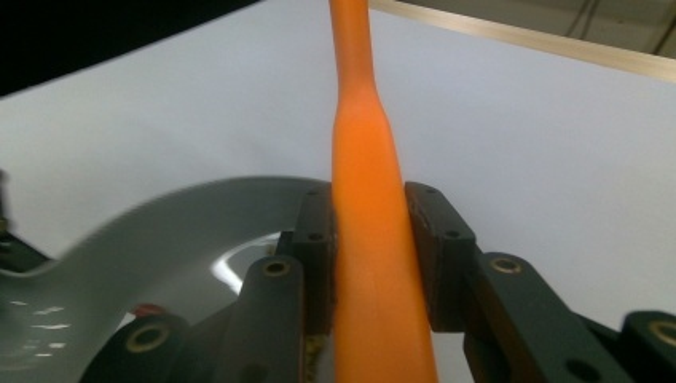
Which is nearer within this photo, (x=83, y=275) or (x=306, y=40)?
(x=83, y=275)

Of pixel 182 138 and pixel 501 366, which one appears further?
pixel 182 138

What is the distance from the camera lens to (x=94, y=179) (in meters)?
0.23

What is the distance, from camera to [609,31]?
1091mm

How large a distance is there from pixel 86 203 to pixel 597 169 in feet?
1.04

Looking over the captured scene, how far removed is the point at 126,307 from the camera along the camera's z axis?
16.0cm

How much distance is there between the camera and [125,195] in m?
0.22

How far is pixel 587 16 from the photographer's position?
1085 millimetres

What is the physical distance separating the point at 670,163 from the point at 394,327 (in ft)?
0.79

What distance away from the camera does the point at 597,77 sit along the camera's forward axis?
285 mm

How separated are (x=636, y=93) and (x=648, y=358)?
11.78 inches

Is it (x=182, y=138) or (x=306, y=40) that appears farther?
(x=306, y=40)

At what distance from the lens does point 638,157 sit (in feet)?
0.71

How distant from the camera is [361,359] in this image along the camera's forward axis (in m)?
0.07

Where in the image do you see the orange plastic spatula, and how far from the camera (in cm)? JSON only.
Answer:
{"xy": [367, 240], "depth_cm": 9.1}

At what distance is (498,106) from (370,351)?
0.804 ft

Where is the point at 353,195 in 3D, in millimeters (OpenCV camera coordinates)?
(5, 1, 105)

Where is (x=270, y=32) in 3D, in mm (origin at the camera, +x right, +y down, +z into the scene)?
(-75, -176, 386)
